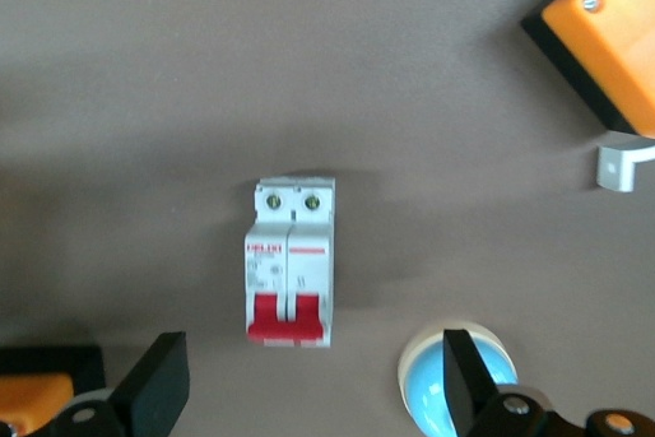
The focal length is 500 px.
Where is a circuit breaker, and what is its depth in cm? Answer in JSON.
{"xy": [291, 260], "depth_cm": 20.5}
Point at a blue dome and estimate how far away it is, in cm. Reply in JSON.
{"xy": [427, 399], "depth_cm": 24.7}
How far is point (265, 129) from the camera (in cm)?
26.2
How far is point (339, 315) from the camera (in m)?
0.277
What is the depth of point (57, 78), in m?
0.260
